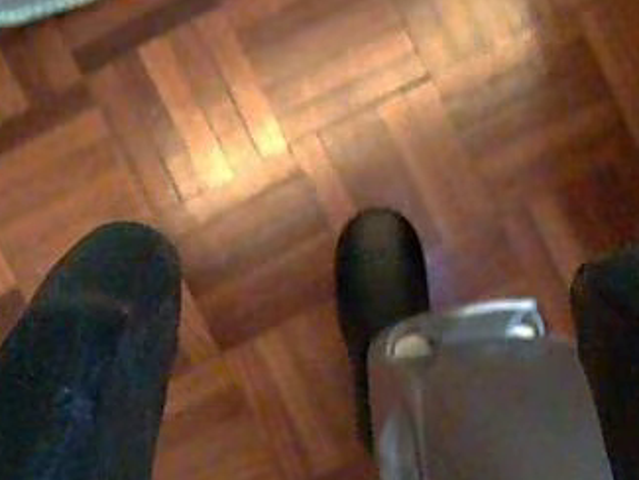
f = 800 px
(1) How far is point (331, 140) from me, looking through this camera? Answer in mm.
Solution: around 641 millimeters
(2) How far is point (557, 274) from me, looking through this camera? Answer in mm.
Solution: around 642 millimeters
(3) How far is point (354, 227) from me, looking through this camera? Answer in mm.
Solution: around 637 millimeters
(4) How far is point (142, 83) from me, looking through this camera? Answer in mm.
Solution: around 638 millimeters
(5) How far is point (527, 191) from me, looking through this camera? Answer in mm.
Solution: around 640 millimeters
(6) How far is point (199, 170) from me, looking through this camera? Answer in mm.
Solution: around 642 millimeters
